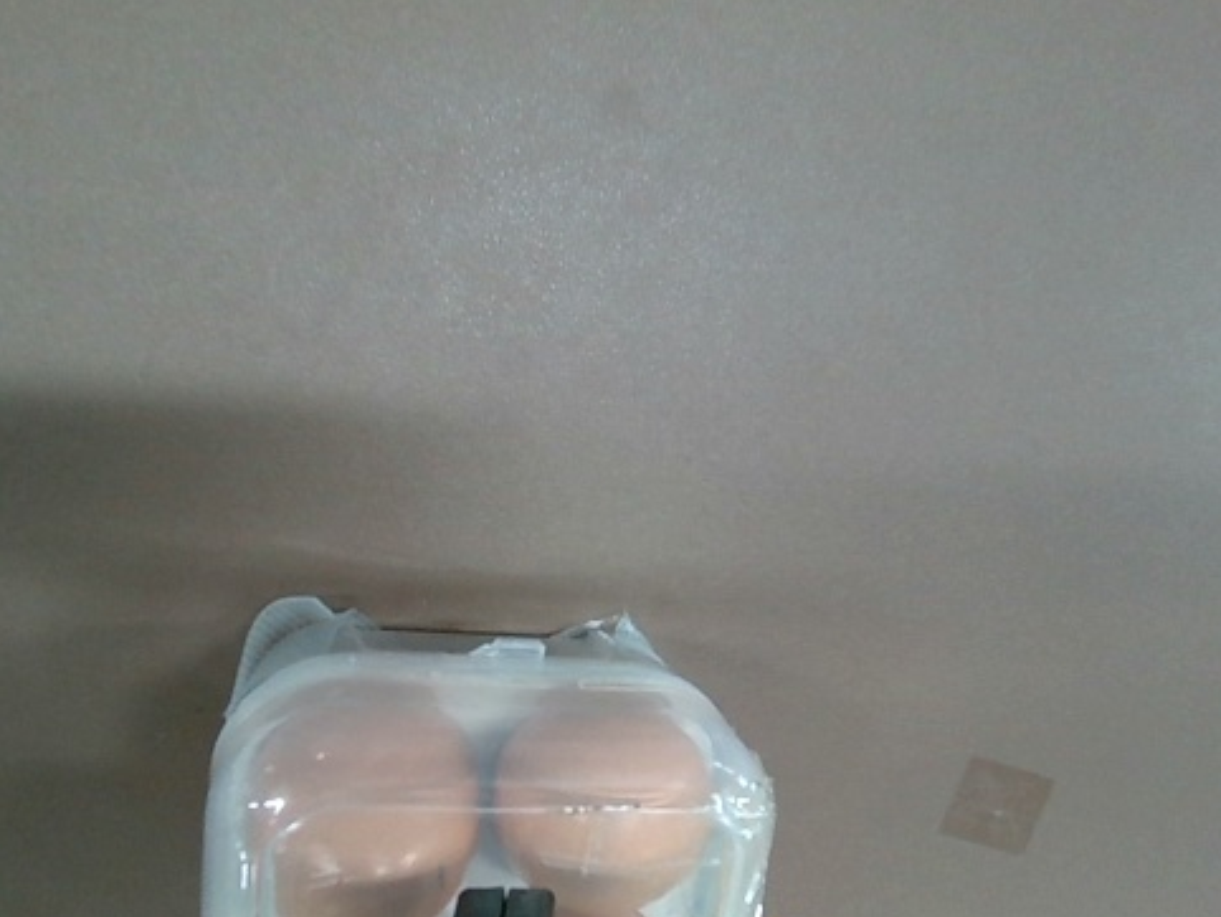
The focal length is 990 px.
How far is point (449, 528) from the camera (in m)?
0.213
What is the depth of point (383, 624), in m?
0.215
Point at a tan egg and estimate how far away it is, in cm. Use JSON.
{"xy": [601, 786], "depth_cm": 17.7}
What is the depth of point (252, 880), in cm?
17.6
